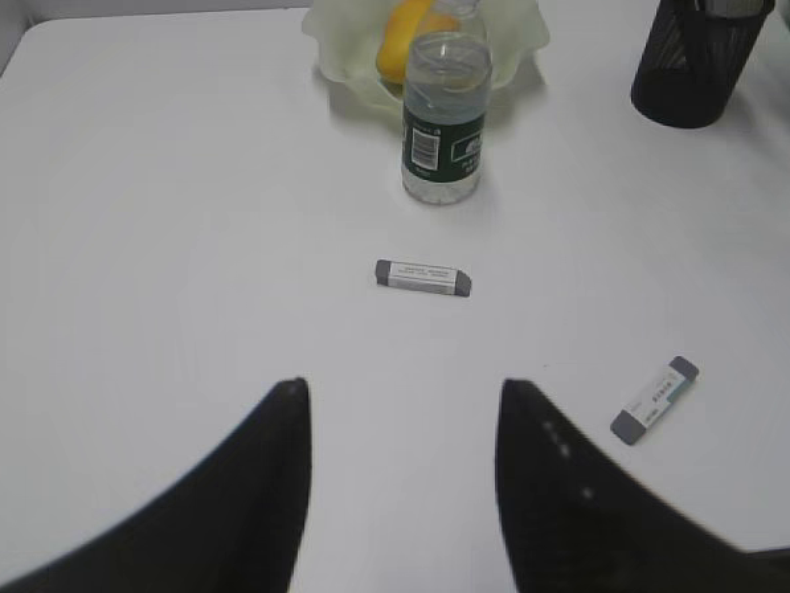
Q1. Needed: the hand-frame displacement taking the fingertips to the bottle. Measure in centimetres. Return JSON. Positive means right and up and forward.
A1. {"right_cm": 3.3, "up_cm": 3.5, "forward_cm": 32.6}

